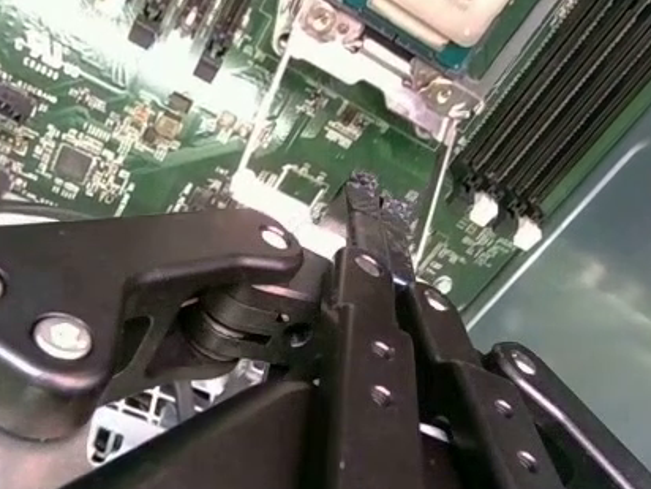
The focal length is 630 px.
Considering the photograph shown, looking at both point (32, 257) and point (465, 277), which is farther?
point (465, 277)

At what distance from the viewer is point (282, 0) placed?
192 millimetres

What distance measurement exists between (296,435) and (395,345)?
0.084 ft

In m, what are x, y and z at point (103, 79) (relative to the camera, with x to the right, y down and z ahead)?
(-0.072, -0.053, 0.204)

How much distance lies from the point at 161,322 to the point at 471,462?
0.168 ft

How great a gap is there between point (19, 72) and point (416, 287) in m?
0.151

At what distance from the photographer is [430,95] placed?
207 mm

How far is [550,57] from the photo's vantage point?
20.6 centimetres

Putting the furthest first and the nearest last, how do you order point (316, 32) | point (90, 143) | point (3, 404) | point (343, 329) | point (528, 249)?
point (528, 249)
point (90, 143)
point (316, 32)
point (343, 329)
point (3, 404)

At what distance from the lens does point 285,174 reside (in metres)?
0.226

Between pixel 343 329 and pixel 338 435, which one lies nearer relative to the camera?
pixel 338 435

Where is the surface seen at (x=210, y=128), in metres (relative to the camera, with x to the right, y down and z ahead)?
(-0.039, -0.039, 0.215)

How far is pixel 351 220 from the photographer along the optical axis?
0.150 m

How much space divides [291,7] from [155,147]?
67 mm

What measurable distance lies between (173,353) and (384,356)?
0.036 metres

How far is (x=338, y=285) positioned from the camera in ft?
0.361

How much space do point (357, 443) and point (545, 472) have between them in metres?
0.030

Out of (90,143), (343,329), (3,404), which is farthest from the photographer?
(90,143)

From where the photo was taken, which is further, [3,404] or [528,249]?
[528,249]

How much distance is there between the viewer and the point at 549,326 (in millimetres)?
220

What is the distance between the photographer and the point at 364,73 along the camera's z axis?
197mm

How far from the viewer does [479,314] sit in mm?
256

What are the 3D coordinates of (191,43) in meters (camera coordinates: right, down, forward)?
(-0.039, -0.059, 0.185)
